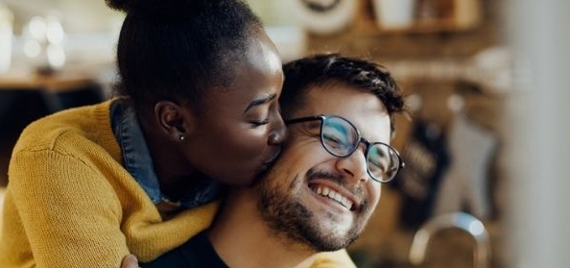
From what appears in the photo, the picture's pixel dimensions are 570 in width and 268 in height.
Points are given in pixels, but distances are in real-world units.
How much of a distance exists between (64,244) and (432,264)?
264cm

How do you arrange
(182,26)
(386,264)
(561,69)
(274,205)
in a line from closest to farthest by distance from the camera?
(182,26)
(274,205)
(561,69)
(386,264)

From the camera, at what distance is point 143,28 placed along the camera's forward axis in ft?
3.42

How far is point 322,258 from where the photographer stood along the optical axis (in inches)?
55.6

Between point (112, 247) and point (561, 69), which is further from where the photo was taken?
point (561, 69)

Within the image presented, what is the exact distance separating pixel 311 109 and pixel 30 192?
47 cm

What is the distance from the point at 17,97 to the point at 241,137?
2.46 metres

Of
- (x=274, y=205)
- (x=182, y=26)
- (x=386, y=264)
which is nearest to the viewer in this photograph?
(x=182, y=26)

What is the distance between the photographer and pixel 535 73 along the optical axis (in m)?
3.07

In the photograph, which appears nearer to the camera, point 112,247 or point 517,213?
point 112,247

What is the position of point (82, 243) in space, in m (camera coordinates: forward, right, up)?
(1.03, -0.27, -0.14)

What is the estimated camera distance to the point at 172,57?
1035 millimetres

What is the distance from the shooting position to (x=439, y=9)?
3244 millimetres

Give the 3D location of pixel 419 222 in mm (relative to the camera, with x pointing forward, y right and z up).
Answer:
(3398, 576, -378)

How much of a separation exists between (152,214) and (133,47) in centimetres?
26

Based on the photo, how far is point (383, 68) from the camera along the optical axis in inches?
53.4

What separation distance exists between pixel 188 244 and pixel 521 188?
223cm

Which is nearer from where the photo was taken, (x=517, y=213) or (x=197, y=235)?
(x=197, y=235)

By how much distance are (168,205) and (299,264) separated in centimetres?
24

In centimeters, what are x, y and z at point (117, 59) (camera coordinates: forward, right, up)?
(110, -23, 11)

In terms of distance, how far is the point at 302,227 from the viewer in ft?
3.95

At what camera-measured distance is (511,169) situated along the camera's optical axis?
128 inches

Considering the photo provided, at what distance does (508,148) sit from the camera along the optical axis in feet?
10.7
